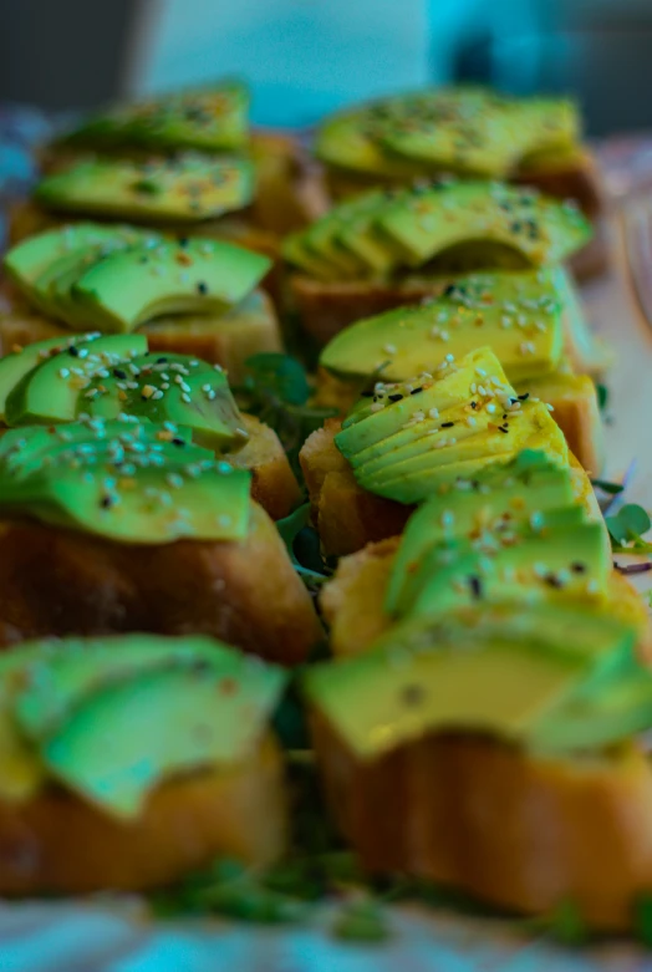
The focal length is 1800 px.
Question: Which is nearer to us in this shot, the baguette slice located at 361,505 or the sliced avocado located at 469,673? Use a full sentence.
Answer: Comparing how far the baguette slice located at 361,505 and the sliced avocado located at 469,673 are from the camera, the nearer is the sliced avocado.

